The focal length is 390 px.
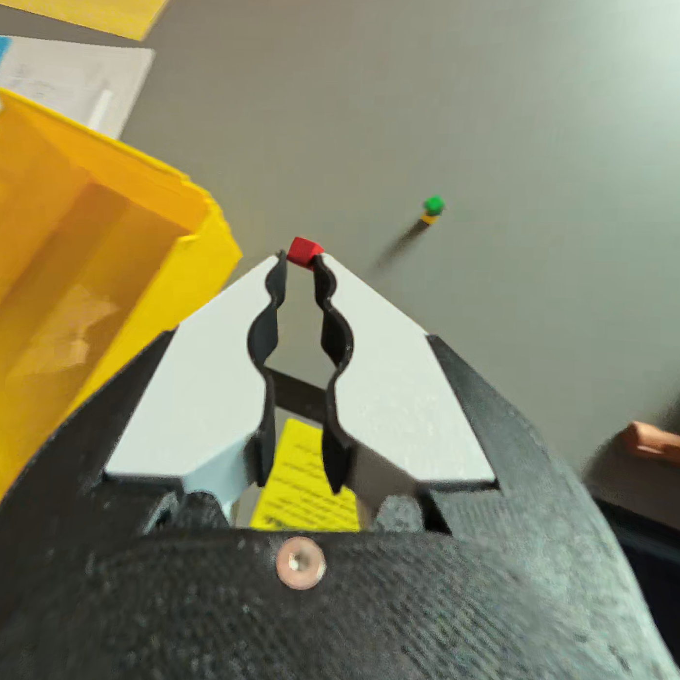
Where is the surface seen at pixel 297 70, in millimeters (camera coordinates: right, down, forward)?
(-42, -263, 349)

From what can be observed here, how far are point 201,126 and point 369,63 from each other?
0.171 metres

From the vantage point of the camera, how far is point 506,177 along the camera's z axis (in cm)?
31.7

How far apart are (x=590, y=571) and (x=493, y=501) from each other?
0.043ft

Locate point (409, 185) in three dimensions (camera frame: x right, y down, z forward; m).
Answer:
(0.056, -0.132, 0.323)

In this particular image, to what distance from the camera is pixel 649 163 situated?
31.0 centimetres

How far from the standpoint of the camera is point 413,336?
97mm

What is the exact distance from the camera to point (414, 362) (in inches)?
3.52

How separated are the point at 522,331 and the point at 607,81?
22.6 cm

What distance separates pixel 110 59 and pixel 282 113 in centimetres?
21.8

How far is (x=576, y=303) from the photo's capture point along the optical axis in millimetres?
299

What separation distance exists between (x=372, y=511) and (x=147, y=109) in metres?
0.435

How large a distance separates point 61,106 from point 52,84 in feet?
0.121

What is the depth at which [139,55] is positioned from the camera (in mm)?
368

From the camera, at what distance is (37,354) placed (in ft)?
1.063

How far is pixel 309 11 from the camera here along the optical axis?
359mm

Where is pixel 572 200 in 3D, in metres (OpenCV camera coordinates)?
(0.177, -0.110, 0.310)

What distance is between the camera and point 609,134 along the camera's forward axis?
31.5 cm
